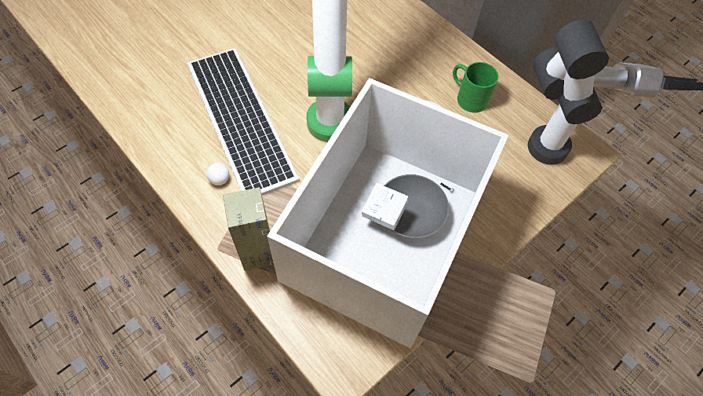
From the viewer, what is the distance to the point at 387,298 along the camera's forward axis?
90.2 cm

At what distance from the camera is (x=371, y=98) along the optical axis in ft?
3.747

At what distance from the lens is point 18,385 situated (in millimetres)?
1703

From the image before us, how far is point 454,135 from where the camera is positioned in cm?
111.1

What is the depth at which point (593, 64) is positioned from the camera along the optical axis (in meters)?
0.989

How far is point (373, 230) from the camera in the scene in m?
1.185

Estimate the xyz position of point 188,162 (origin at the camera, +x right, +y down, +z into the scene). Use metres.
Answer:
(-0.376, -0.082, 1.258)

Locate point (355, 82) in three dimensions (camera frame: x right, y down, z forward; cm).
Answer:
(0.9, -29.5, 138.9)

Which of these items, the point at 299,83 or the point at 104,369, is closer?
the point at 299,83

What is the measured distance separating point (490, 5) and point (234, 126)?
52.30 inches

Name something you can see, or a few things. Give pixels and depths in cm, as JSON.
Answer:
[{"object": "keyboard", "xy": [242, 123], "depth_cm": 129.7}, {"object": "mug", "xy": [472, 93], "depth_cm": 129.7}, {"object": "ball", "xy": [217, 174], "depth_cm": 119.2}, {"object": "box", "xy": [249, 227], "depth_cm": 97.1}]

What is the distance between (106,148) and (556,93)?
1808 millimetres

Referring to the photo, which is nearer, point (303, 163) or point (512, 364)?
point (512, 364)

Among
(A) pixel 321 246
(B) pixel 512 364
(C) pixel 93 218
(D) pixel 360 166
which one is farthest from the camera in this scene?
(C) pixel 93 218

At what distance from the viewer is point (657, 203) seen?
2.190 m

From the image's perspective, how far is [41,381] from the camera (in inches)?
70.44

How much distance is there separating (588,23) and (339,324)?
2.414 ft

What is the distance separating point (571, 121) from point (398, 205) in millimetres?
406
